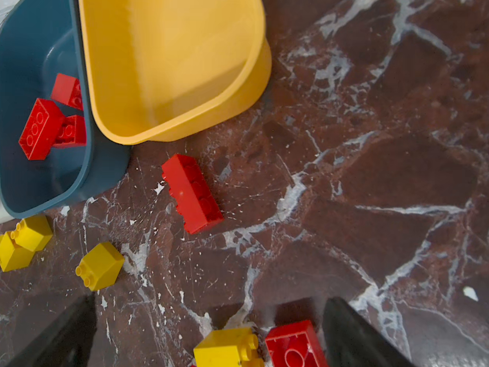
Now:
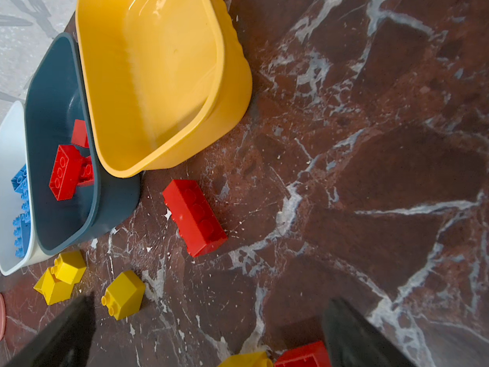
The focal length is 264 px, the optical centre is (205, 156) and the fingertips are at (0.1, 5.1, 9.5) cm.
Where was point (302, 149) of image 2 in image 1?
[312, 142]
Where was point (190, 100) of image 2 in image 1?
[196, 75]
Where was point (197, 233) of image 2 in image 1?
[199, 210]
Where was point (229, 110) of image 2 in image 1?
[250, 92]
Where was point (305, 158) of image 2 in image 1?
[314, 151]
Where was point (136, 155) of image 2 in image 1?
[135, 123]
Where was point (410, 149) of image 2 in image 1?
[414, 155]
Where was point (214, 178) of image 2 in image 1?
[215, 158]
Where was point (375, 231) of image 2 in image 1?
[371, 225]
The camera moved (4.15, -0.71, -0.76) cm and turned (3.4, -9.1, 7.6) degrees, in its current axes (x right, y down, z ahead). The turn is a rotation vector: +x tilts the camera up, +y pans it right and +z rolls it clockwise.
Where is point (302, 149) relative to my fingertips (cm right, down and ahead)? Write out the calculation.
Same point in image 1: (312, 142)
Lens distortion: small
Corrected for the turn = (312, 142) rotated by (-3.4, 9.1, -7.6) degrees = (362, 139)
Shift in x = 362 - 302 = 60 px
Pixels from centre = 362 - 205 = 157 px
Depth = (focal length * move right - pixels from centre * move ahead) / shift = (264 * 4.15 - 157 * (-0.76)) / 60 = (1095.6 - (-119.32)) / 60 = 1214.92 / 60 = 20.2 cm
Right of the camera = (x - centre x) * depth / focal length = (302 - 205) * 20.2 / 264 = 7.4 cm
Down from the camera = (y - centre y) * depth / focal length = (149 - 156) * 20.2 / 264 = -0.5 cm
From the fingertips = (right, down, depth) - fingertips = (7.4, -0.5, 20.2) - (0.1, 5.1, 9.5) = (7.3, -5.6, 10.7) cm
If I closed now, would that point be between the fingertips? no
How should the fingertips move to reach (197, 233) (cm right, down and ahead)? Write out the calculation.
Same point in image 1: (199, 210)
Lens distortion: small
Corrected for the turn = (199, 210) rotated by (-3.4, 9.1, -7.6) degrees = (250, 225)
Shift in x = 250 - 197 = 53 px
Pixels from centre = 250 - 205 = 45 px
Depth = (focal length * move right - pixels from centre * move ahead) / shift = (264 * 4.15 - 45 * (-0.76)) / 53 = (1095.6 - (-34.2)) / 53 = 1129.8 / 53 = 21.3 cm
Right of the camera ~ -0.7 cm
Down from the camera ~ 5.7 cm
From the fingertips = (right, down, depth) - fingertips = (-0.7, 5.7, 21.3) - (0.1, 5.1, 9.5) = (-0.8, 0.6, 11.8) cm
If I closed now, would that point be between the fingertips? no
